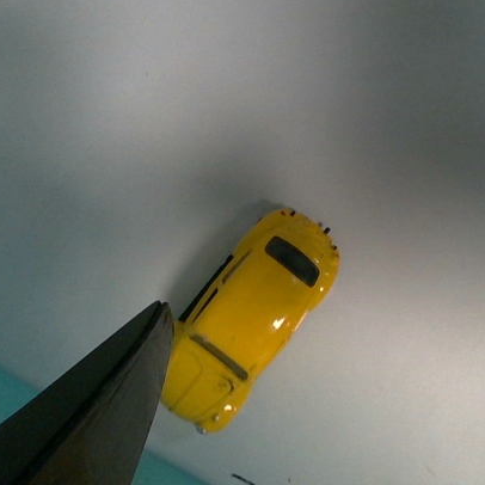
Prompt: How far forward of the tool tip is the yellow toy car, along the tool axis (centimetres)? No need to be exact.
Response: 6

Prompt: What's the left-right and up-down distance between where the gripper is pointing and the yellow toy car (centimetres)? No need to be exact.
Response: 3 left / 6 down

